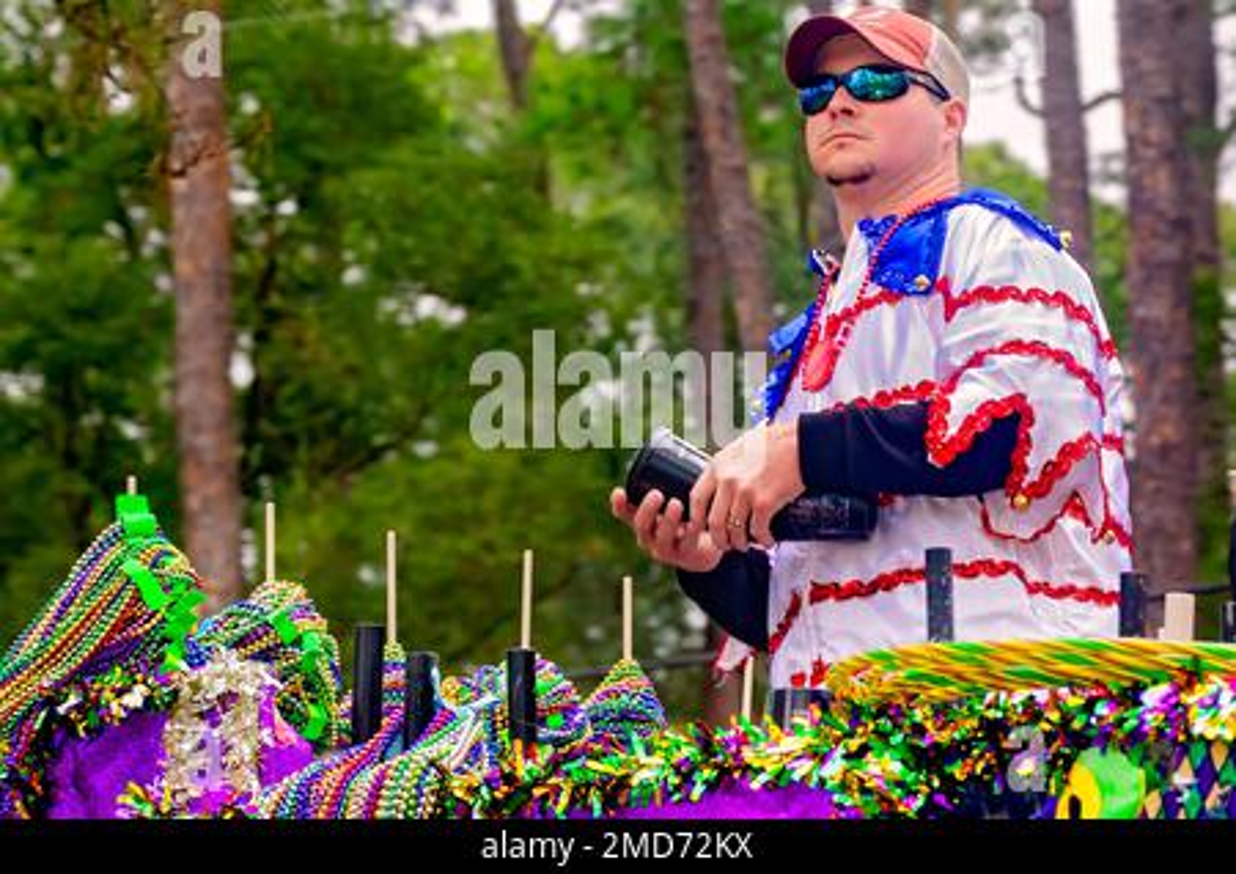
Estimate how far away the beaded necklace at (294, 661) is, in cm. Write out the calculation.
Endpoints: (203, 620), (336, 741)
True size ≈ 27.7 cm
Size in pixels = √((336 - 203)² + (741 - 620)²) = 180 px
Focal length ≈ 4200 px
Depth = focal length × true size / size in pixels = 4200 × 27.7 / 180 = 646.3 cm
